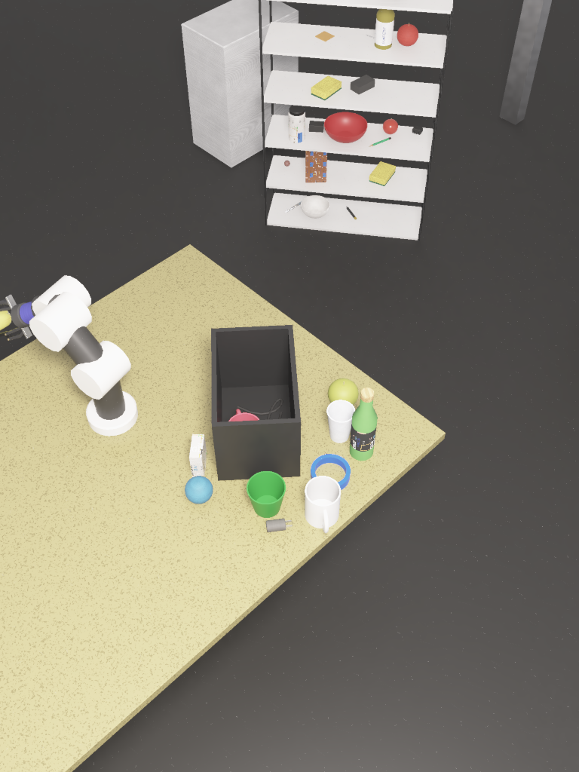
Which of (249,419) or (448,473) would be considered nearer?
(249,419)

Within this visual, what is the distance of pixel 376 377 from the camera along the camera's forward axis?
10.630 ft

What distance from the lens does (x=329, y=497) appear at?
207.6 centimetres

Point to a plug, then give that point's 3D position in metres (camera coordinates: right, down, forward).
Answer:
(277, 525), at (-0.029, 0.321, 2.023)

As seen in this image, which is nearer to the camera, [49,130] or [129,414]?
[129,414]

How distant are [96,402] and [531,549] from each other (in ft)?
4.83

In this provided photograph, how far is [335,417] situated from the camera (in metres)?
2.20

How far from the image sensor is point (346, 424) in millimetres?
2127

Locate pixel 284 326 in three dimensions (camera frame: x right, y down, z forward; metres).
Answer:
(-0.012, -0.147, 2.153)

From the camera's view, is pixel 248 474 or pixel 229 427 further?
pixel 248 474

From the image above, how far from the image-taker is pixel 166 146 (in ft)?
13.59

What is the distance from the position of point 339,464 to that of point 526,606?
0.92 metres

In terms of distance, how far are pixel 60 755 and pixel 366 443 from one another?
945mm

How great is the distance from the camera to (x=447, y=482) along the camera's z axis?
294.9cm

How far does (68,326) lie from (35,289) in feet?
5.33

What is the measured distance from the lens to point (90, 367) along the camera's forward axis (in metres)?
2.05

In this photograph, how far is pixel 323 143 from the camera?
3.47 m

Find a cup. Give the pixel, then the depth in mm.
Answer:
(266,493), 2094 mm

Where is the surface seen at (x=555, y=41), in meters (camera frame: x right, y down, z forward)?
(1.433, -1.860, 4.733)
